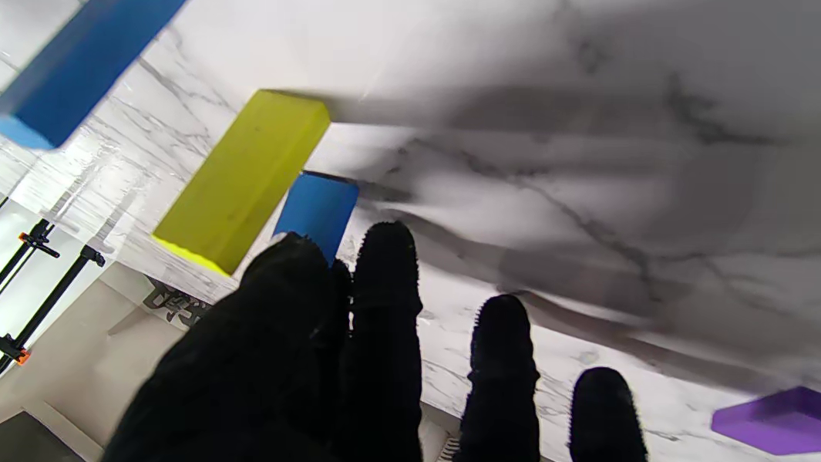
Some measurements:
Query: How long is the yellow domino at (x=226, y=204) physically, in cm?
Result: 4.4 centimetres
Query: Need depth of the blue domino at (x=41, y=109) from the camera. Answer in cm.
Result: 6.0 centimetres
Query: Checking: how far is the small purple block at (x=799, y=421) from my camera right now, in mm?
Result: 106 millimetres
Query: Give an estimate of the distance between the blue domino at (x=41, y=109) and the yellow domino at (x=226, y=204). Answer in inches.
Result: 1.4 inches
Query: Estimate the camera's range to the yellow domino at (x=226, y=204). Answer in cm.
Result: 8.9 centimetres
